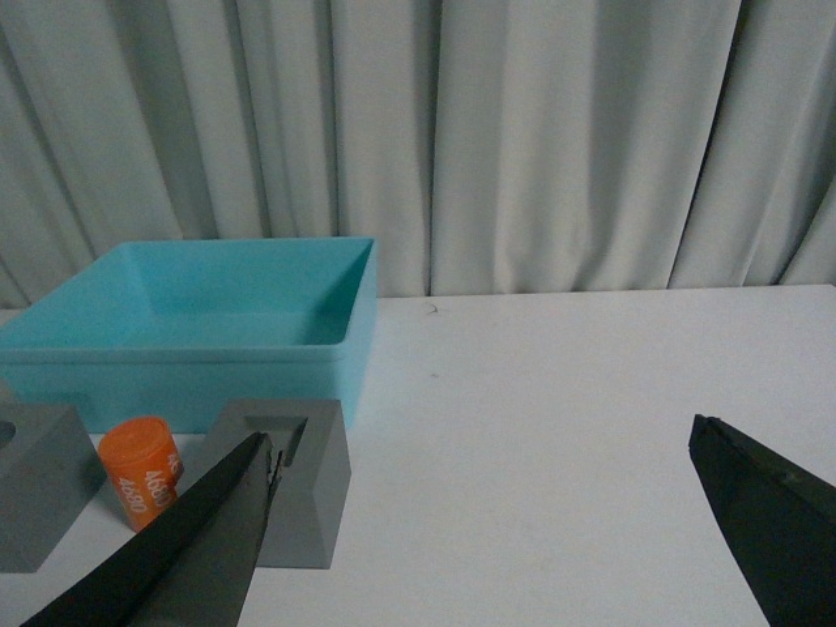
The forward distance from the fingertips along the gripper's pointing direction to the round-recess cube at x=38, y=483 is 18.4 centimetres.
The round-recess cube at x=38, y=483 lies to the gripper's left.
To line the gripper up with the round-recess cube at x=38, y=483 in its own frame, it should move 28.1 centimetres left and 21.7 centimetres down.
